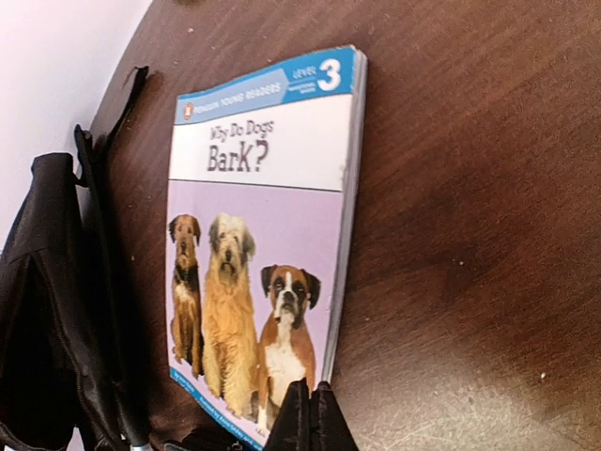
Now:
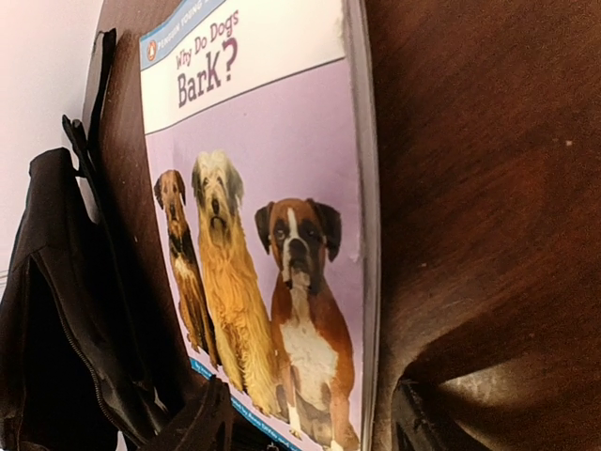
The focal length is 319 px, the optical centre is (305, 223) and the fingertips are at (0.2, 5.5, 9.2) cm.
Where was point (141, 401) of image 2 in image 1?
[115, 400]
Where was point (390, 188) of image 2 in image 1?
[353, 270]
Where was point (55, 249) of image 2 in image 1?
[55, 253]
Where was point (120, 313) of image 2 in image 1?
[108, 319]
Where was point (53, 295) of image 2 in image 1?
[50, 296]
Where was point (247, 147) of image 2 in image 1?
[264, 225]
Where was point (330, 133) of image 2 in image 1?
[323, 233]
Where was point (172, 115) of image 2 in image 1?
[199, 173]
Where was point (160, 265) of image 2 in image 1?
[156, 286]
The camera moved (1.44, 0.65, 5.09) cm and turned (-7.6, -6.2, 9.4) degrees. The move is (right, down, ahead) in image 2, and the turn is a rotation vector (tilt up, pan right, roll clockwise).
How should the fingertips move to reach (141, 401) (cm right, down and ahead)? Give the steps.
Match in image 1: (115, 400)
Lens distortion: significant, but it mostly cancels in the depth
Corrected for the turn = (115, 400) rotated by (7.6, 6.2, -9.4) degrees = (193, 363)
Disparity in x = 193 - 141 = 52 px
Pixels from centre = 193 - 305 = -112 px
Depth = (focal length · move right - pixels from centre · move ahead) / disparity = (319 · 1.44 - (-112) · 5.09) / 52 = (459.36 - (-570.08)) / 52 = 1029.44 / 52 = 19.8 cm
Right of the camera ≈ -12.7 cm
Down from the camera ≈ 13.8 cm
From the fingertips = (right, down, depth) - fingertips = (-12.7, 13.8, 19.8) - (0.2, 5.5, 9.2) = (-12.9, 8.3, 10.6) cm
Between the fingers? no
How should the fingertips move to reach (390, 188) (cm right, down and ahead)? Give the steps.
Match in image 1: (353, 270)
Lens distortion: small
Corrected for the turn = (353, 270) rotated by (7.6, 6.2, -9.4) degrees = (392, 217)
Disparity in y = 217 - 188 = 29 px
Pixels from centre = 217 - 223 = -6 px
Depth = (focal length · move down - pixels from centre · move ahead) / disparity = (319 · 0.65 - (-6) · 5.09) / 29 = (207.35 - (-30.54)) / 29 = 237.89 / 29 = 8.2 cm
Right of the camera = (x - centre x) · depth / focal length = (390 - 305) · 8.2 / 319 = 2.2 cm
Down from the camera = (y - centre y) · depth / focal length = (188 - 223) · 8.2 / 319 = -0.9 cm
From the fingertips = (right, down, depth) - fingertips = (2.2, -0.9, 8.2) - (0.2, 5.5, 9.2) = (2.0, -6.4, -1.0) cm
Between the fingers? no
